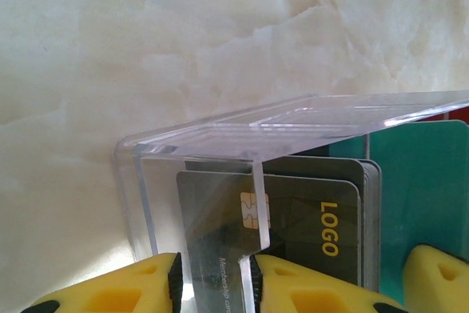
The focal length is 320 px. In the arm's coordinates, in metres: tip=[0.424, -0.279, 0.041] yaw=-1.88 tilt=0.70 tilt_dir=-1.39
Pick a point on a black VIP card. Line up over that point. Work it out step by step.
Black VIP card: at (313, 213)
Where the gripper would land: (194, 255)
Gap right in the picture: about 0.013 m
Gap up in the picture: about 0.021 m
Picture right, in the arm's axes = (cos(yaw), sin(yaw)) = (cos(-1.88), sin(-1.88)) = (-0.304, -0.953)
Picture up, in the arm's axes = (-sin(yaw), cos(yaw)) = (0.953, -0.304)
Move = gap right * picture right + gap up * picture up = 0.013 * (-0.304, -0.953) + 0.021 * (0.953, -0.304) = (0.016, -0.019) m
Goal = tip + move = (0.424, -0.279) + (0.016, -0.019) = (0.440, -0.298) m
Distance to move = sqrt(0.016^2 + (-0.019)^2) = 0.025 m
Lined up before the move (within 0.02 m)? 0.025 >= 0.02, so no
